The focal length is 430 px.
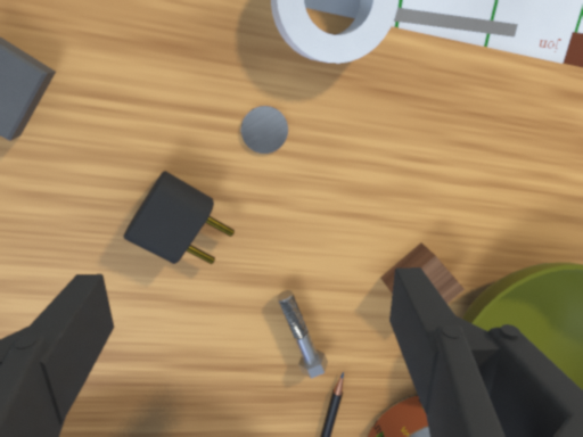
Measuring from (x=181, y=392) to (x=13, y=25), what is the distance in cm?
21.9

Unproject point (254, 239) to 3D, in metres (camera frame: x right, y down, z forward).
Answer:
(-0.021, 0.012, 0.247)

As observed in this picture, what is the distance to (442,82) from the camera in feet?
0.764

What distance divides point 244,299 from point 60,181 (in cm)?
11.8

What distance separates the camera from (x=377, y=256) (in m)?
0.265

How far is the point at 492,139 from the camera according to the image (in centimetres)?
25.0

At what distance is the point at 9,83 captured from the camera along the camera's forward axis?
0.604 ft

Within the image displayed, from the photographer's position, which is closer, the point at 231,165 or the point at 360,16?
the point at 360,16

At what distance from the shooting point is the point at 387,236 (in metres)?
0.261

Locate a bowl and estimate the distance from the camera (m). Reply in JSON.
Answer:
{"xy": [539, 311], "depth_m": 0.300}

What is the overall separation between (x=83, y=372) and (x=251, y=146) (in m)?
0.134

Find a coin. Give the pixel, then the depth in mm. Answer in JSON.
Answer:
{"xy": [264, 130], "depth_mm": 223}

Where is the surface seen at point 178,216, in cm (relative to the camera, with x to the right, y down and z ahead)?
(-5.5, -0.1, 21.1)

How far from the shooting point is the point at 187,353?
0.874 feet

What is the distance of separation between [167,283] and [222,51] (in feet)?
0.423

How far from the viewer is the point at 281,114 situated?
0.727ft

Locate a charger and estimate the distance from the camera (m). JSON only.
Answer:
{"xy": [173, 220], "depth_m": 0.211}

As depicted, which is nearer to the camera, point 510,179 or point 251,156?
point 251,156

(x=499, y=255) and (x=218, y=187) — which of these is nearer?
(x=218, y=187)

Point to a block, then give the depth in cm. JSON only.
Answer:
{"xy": [19, 88], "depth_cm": 18.5}

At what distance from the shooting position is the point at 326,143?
0.767ft

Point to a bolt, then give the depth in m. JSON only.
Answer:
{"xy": [310, 354], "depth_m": 0.268}
